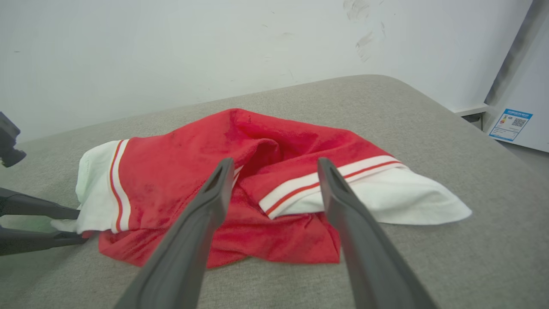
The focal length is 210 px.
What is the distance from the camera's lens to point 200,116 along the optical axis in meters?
0.367

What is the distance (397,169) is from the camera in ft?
0.590

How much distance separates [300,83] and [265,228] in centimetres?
51.8

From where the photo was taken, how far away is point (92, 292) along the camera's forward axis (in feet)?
0.550

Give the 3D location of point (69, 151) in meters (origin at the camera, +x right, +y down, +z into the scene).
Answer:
(-0.346, -0.003, 0.340)

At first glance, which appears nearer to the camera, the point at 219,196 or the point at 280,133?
the point at 219,196

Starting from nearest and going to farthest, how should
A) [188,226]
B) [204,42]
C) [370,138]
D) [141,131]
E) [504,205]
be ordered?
[188,226], [504,205], [370,138], [141,131], [204,42]

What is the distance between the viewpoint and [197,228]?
0.235 ft

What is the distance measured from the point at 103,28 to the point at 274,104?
0.445 meters

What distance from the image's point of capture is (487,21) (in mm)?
568

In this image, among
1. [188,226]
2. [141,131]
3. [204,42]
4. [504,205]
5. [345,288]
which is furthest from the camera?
[204,42]

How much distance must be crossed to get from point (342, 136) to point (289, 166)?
0.199ft

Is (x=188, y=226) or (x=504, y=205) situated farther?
(x=504, y=205)

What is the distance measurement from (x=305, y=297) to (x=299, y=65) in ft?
1.803

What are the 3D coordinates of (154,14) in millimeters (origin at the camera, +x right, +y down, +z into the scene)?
(-269, -310, 457)

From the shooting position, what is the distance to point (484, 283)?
141mm

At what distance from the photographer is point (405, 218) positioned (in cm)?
17.8

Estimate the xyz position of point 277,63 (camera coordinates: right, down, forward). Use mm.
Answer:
(9, -242, 564)

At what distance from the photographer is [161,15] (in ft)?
1.510

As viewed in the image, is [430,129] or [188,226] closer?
[188,226]

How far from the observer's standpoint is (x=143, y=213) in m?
0.180

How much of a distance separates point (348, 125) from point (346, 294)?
214 millimetres

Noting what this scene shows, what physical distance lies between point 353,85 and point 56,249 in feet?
1.597
